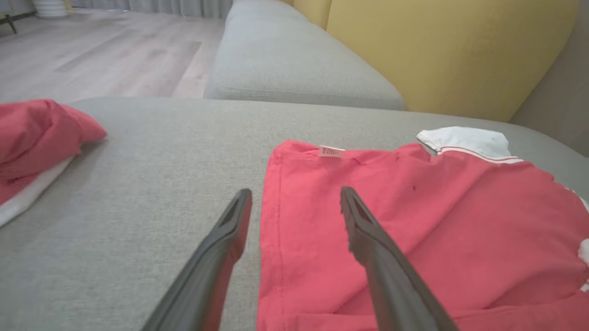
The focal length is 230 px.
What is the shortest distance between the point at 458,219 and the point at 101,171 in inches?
14.43

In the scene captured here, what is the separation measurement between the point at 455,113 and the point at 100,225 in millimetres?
783

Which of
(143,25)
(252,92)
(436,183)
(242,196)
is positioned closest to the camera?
(242,196)

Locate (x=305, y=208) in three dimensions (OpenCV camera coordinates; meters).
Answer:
(0.010, 0.031, 0.212)

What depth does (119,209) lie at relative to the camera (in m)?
0.194

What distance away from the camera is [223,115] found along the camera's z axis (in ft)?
1.124

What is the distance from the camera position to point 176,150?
261 millimetres

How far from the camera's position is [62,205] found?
190 millimetres

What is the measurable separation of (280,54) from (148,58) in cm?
141.1

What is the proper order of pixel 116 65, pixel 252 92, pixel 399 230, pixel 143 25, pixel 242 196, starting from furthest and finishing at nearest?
pixel 143 25 → pixel 116 65 → pixel 252 92 → pixel 399 230 → pixel 242 196

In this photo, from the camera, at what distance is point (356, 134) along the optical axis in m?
0.336

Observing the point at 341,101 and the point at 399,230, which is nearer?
the point at 399,230

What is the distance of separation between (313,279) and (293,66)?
23.18 inches

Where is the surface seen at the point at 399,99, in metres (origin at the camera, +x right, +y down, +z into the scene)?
(0.304, -0.221, 0.650)

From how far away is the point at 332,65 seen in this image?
66.8 centimetres

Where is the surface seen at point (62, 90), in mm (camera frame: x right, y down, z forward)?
(-1171, -429, 1070)

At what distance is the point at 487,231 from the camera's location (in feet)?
0.706

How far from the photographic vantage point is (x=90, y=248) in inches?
6.55

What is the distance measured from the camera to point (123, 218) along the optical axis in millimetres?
188

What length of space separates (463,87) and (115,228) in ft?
2.485

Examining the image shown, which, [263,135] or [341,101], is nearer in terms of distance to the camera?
[263,135]

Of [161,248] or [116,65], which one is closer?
[161,248]

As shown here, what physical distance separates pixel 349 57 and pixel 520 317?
84.3 cm
